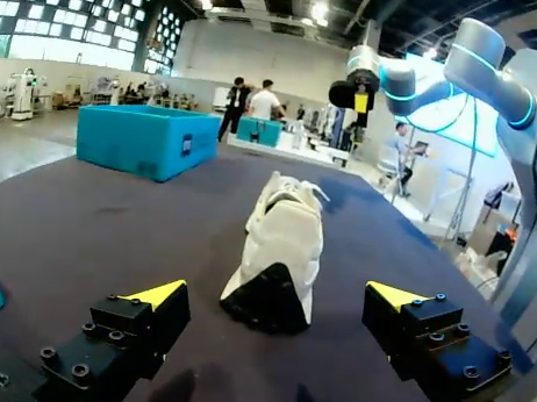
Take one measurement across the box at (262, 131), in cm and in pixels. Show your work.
Real size ≈ 29.1 cm
Endpoints: (238, 126), (279, 135)
Size in pixels = √((279 - 238)² + (135 - 126)²) = 42 px
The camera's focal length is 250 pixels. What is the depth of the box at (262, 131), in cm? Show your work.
Depth = focal length × real size / size in pixels = 250 × 29.1 / 42 = 173.2 cm
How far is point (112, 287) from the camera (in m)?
0.19
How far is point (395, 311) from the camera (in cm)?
7.0
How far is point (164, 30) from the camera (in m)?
5.39
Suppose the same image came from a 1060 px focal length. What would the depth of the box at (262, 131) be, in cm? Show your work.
Depth = focal length × real size / size in pixels = 1060 × 29.1 / 42 = 734.4 cm
